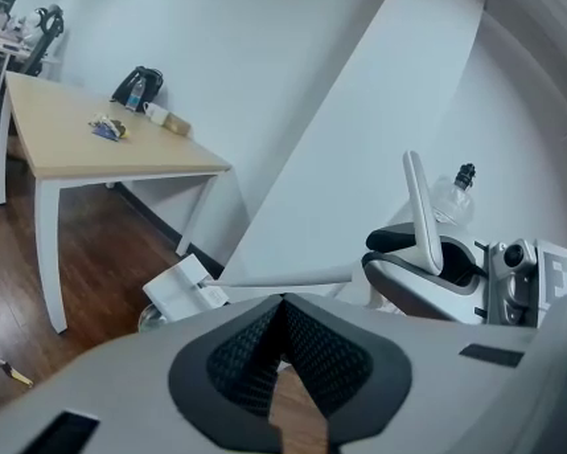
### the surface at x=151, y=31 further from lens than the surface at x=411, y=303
Yes.

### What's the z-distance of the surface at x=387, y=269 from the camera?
13.9 cm.

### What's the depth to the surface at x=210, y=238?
134.8 cm.

